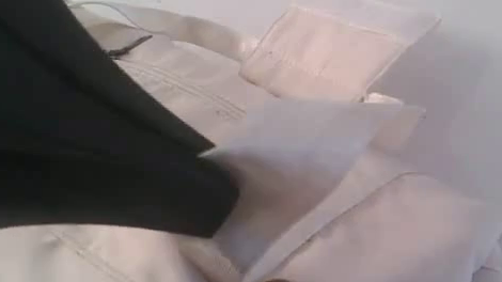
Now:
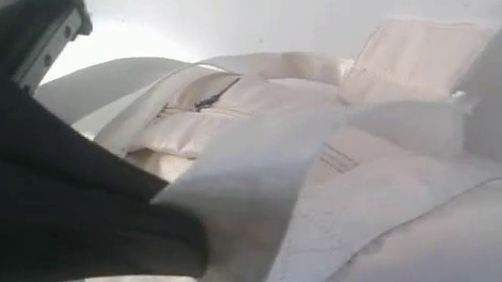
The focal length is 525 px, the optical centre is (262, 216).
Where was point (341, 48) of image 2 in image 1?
[249, 33]
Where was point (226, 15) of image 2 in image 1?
out of view
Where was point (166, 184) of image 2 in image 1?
moved
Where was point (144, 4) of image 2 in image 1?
out of view
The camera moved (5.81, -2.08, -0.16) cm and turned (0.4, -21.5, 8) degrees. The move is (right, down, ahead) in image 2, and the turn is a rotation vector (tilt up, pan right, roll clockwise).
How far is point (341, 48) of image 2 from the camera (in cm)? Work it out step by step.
In image 1: (249, 33)
Lens distortion: small
With the camera's turn undone = (249, 33) rotated by (-0.4, 21.5, -8) degrees = (425, 17)
Parallax in x = 425 - 341 = 84 px
Pixels from centre = 425 - 262 = 163 px
Depth = (focal length * move right - pixels from centre * move ahead) / parallax = (525 * 5.81 - 163 * (-0.16)) / 84 = (3050.25 - (-26.08)) / 84 = 3076.33 / 84 = 36.6 cm
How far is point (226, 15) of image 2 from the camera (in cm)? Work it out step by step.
In image 1: out of view, so can't triangulate
Estimated depth ≈ 45.9 cm
